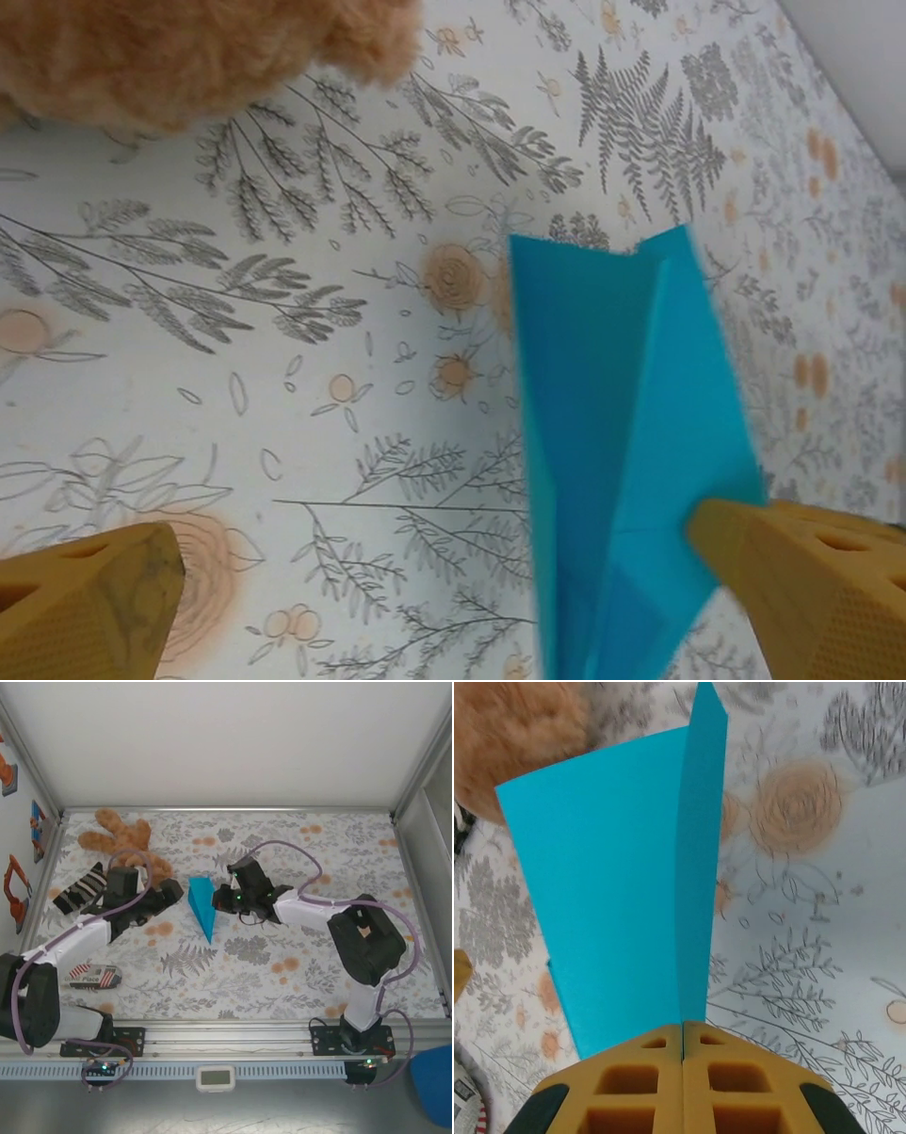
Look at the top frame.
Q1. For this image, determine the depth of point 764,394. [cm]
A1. roughly 40 centimeters

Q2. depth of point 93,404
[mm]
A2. roughly 145 millimeters

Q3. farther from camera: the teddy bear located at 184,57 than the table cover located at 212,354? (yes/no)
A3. no

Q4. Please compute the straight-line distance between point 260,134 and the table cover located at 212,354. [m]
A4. roughly 0.07 meters

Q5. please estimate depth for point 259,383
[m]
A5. roughly 0.17 meters

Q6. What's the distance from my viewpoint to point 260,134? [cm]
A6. roughly 18 centimeters

